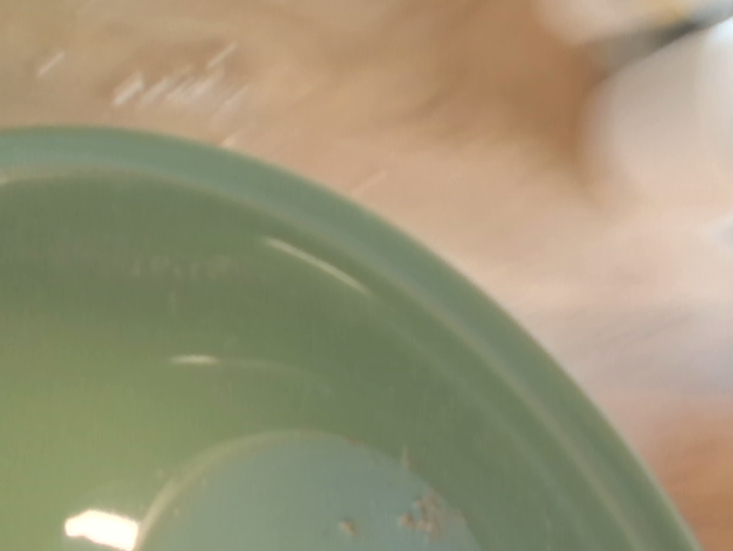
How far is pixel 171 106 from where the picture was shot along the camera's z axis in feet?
1.230

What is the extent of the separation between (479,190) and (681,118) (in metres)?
0.106

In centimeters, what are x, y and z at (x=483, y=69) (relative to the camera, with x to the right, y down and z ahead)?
(5.6, -9.9, 49.1)

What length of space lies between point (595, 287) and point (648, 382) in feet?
0.206

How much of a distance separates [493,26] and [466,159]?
0.074 meters

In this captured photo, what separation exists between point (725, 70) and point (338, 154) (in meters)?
0.196

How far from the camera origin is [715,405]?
1.929ft

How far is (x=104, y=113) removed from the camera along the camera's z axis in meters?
0.357

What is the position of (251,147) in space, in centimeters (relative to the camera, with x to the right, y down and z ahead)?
(-4.4, -4.9, 39.7)

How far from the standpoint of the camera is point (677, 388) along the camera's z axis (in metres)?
0.566

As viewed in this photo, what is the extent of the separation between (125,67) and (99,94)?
1.5 centimetres

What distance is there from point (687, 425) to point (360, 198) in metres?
0.251

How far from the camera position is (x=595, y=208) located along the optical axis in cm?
53.8

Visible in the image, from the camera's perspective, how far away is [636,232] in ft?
1.836

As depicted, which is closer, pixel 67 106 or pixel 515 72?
pixel 67 106

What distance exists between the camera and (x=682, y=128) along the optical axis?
19.44 inches

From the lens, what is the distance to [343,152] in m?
0.428

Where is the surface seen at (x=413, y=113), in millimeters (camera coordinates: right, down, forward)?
(21, -72, 456)

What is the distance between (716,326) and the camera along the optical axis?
60.1 cm

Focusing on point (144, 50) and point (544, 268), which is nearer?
point (144, 50)
